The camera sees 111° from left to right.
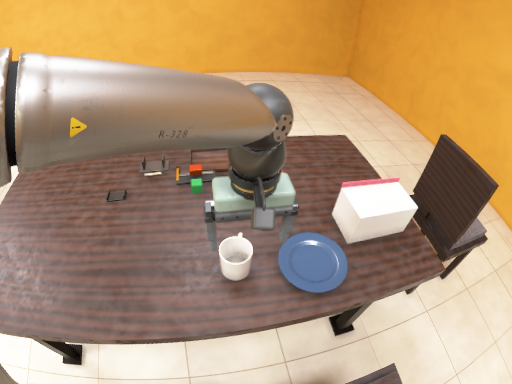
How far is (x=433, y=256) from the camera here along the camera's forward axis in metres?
0.808

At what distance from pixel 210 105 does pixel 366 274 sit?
2.467ft

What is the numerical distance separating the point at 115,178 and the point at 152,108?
0.996m

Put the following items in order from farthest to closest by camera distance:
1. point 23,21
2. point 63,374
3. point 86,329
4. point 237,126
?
point 23,21, point 63,374, point 86,329, point 237,126

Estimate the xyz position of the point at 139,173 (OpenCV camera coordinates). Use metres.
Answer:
(-0.490, -0.078, 1.038)

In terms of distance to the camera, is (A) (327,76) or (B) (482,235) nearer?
(B) (482,235)

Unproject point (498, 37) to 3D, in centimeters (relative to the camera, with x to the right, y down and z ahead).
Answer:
(267.4, -170.4, 166.8)

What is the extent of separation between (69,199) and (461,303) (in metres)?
2.424

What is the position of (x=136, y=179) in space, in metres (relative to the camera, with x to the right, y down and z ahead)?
(-0.490, -0.051, 1.009)

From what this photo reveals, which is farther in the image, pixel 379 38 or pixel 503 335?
pixel 379 38

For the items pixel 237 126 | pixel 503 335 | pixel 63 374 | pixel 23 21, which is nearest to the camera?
pixel 237 126

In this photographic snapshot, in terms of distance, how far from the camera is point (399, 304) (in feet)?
4.660

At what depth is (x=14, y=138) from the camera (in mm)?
96

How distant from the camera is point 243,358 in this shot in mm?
1174

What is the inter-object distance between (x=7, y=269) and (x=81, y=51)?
445.4cm

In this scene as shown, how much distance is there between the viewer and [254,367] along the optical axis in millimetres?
1141

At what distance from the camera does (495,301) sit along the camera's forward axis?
135.8 centimetres

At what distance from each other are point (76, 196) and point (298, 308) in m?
0.930

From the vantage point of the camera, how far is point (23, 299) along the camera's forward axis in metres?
0.556

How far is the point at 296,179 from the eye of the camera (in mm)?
1075

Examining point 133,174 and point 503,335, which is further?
point 503,335

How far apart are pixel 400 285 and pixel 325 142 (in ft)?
2.693

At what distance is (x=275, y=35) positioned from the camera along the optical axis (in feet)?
13.491
